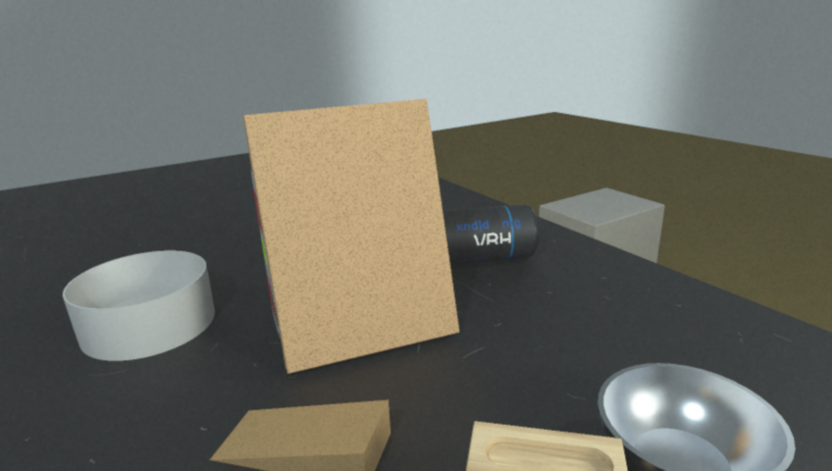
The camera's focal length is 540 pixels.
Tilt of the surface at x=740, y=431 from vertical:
36°
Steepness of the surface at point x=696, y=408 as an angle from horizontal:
52°
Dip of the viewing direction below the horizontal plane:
22°
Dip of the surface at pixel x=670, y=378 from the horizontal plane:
74°
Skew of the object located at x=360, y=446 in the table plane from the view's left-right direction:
14°
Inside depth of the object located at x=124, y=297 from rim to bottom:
4cm
